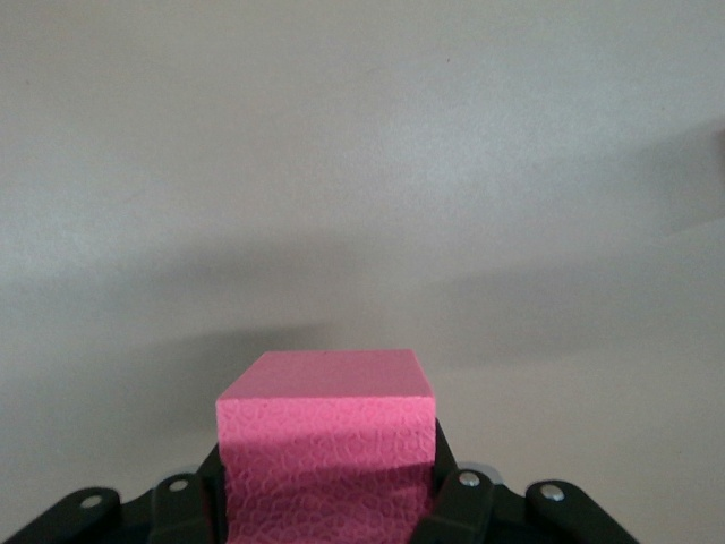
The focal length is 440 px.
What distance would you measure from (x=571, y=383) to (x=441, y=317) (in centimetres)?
11.1

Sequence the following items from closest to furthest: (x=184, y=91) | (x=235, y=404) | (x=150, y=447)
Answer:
(x=235, y=404)
(x=184, y=91)
(x=150, y=447)

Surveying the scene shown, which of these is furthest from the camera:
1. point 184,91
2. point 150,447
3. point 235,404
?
point 150,447

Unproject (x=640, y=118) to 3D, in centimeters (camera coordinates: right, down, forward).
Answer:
(18.8, -10.6, 29.6)

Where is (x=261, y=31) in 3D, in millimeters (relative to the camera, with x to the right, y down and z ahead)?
(-67, -156, 280)

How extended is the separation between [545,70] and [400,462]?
27.2 cm

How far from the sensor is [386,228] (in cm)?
30.1

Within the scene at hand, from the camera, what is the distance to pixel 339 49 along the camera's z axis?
0.283 m

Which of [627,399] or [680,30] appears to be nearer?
[680,30]

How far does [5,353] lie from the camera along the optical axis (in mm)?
305

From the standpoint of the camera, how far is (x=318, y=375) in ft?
0.500

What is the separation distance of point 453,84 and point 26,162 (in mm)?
287

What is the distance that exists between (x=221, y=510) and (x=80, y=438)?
0.263 metres

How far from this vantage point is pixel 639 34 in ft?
0.946

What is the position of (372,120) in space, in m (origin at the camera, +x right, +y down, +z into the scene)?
(0.004, -0.101, 0.290)

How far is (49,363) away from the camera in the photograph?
1.008 ft

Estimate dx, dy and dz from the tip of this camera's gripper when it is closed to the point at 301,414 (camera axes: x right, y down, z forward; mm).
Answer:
(-8, -18, -33)

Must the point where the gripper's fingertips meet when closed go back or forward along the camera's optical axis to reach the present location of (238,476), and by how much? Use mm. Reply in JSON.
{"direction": "back", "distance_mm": 36}

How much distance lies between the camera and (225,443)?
0.421ft

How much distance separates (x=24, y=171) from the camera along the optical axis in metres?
0.288

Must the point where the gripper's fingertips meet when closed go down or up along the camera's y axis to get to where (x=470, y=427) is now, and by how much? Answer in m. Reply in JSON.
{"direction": "down", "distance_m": 0.055}

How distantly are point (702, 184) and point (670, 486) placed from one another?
0.758ft

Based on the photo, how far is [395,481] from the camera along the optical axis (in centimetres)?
13.0

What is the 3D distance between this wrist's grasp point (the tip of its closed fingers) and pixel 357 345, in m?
0.149

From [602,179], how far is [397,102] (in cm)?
15.1

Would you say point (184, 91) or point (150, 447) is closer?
point (184, 91)

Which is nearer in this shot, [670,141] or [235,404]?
[235,404]
